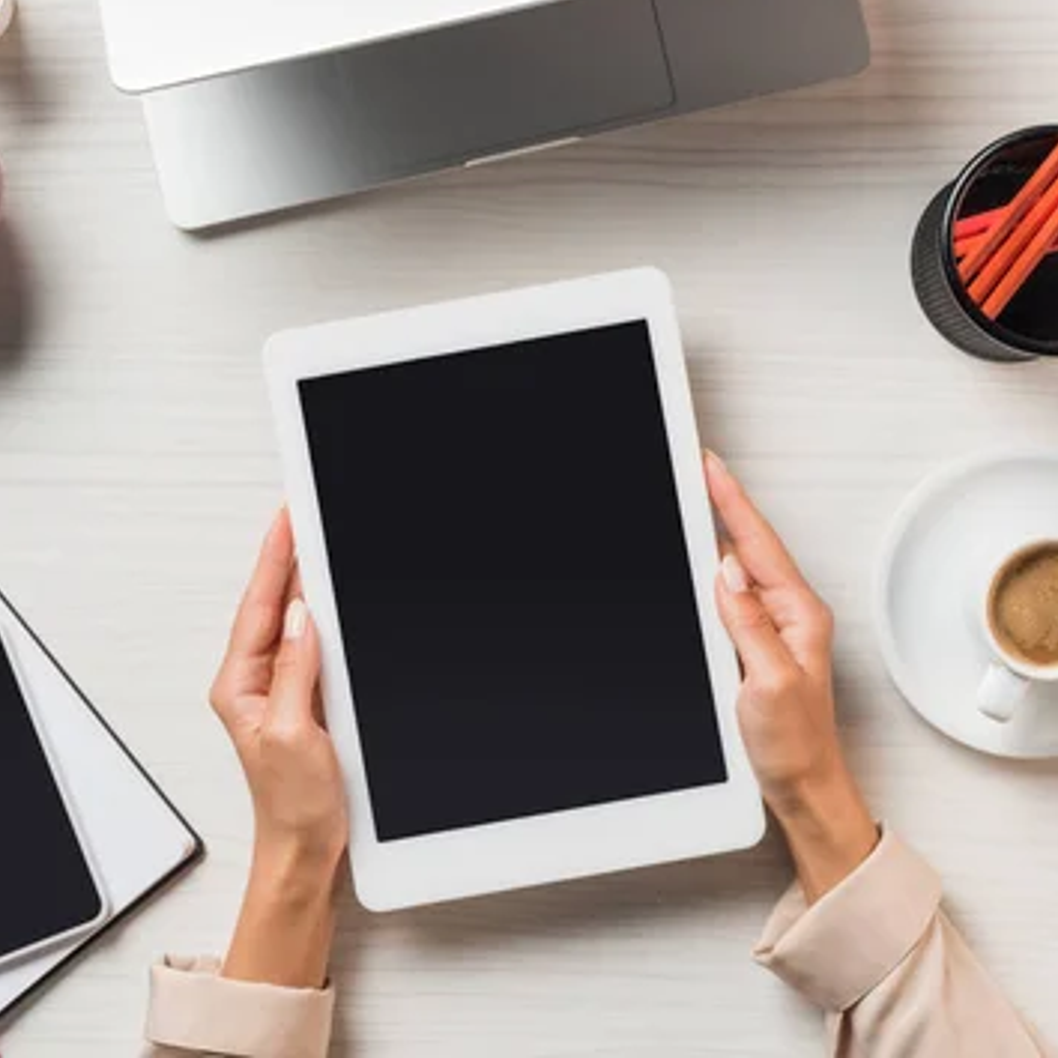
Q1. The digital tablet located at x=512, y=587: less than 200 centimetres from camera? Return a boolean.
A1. true

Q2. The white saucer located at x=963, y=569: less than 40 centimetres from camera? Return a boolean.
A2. false

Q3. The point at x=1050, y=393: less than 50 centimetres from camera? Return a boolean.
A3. false

